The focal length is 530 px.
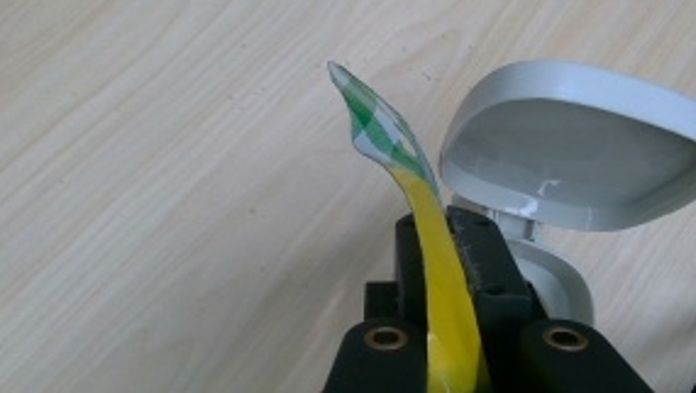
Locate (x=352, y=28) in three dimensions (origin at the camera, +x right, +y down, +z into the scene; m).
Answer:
(0.004, -0.102, 0.328)

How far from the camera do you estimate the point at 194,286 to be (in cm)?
28.1

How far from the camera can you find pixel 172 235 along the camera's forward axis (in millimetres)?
288

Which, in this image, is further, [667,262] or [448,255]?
[667,262]

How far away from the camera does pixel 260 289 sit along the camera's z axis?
28.2 centimetres

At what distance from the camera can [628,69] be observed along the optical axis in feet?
1.088

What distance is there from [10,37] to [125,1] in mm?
64

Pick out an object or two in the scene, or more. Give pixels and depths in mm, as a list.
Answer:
- open grey box [580,147]: 155 mm

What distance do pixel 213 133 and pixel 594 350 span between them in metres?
0.266

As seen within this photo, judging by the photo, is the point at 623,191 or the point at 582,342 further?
the point at 623,191

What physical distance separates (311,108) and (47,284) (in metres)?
0.164

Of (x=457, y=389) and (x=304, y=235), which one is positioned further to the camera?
(x=304, y=235)

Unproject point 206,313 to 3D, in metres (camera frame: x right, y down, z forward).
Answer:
(-0.072, 0.060, 0.277)

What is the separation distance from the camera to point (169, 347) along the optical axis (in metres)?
0.272

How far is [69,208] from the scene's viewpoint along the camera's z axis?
0.949 ft

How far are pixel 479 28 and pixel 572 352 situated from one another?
0.300 meters

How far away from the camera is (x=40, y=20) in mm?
318

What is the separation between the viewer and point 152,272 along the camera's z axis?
28.2cm
